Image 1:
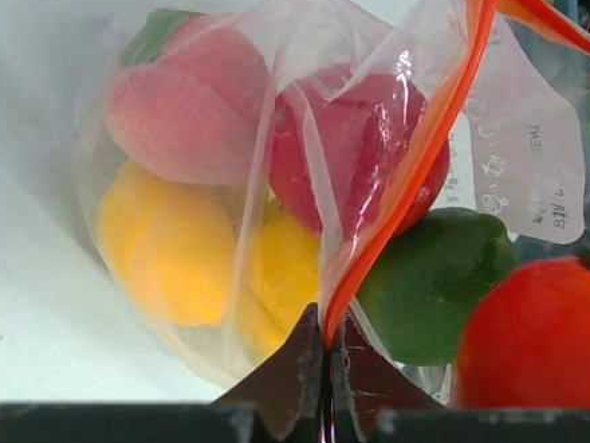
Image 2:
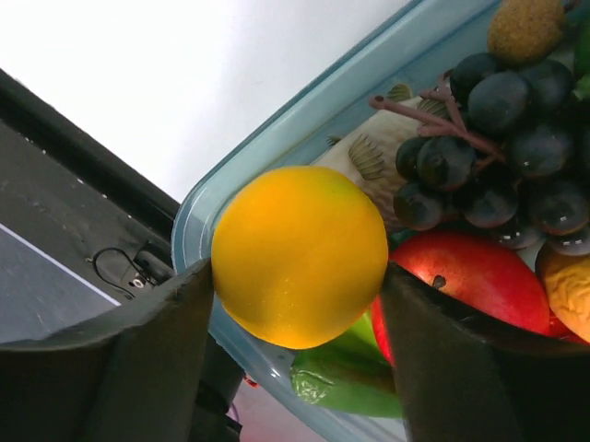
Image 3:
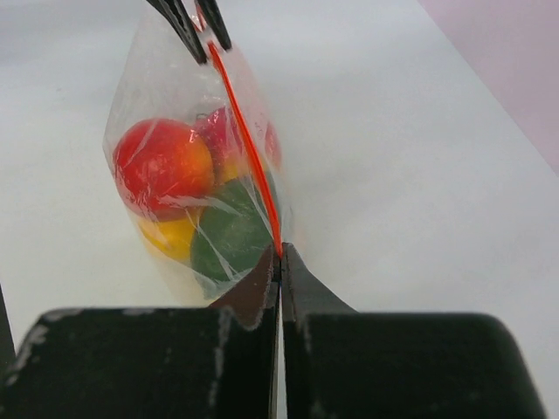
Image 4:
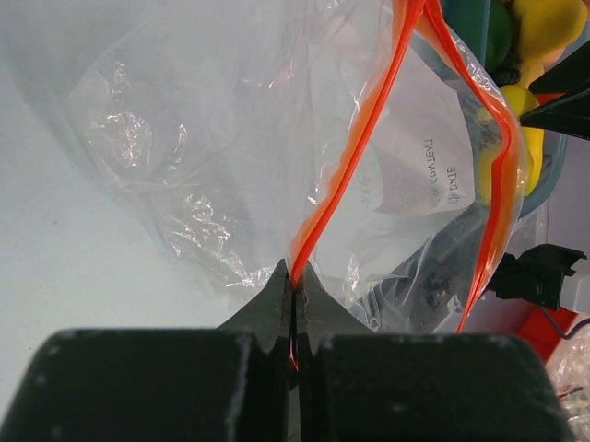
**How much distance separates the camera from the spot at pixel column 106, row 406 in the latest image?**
3.1 centimetres

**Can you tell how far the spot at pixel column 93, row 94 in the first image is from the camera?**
27.1 centimetres

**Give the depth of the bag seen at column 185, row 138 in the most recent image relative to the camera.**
26.7 centimetres

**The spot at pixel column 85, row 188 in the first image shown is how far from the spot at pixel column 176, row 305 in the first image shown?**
7.4 centimetres

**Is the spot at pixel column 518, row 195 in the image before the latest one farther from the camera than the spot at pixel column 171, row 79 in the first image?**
Yes

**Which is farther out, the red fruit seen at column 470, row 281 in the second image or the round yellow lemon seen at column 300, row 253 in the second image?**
The red fruit

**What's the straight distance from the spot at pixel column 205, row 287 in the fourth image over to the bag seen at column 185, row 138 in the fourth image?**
12.1 centimetres

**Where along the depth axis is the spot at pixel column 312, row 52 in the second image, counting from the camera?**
17.9 centimetres

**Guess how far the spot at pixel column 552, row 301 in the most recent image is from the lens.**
45.8 centimetres

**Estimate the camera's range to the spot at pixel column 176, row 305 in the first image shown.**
25.0 centimetres

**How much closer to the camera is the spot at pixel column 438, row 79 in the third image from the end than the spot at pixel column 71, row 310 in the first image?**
15.8 centimetres

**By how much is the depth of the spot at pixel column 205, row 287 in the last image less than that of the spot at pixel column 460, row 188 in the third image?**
16.0 centimetres

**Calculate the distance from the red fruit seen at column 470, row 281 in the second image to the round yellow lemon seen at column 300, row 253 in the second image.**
7.6 centimetres

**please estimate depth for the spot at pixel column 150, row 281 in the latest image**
27.4 centimetres

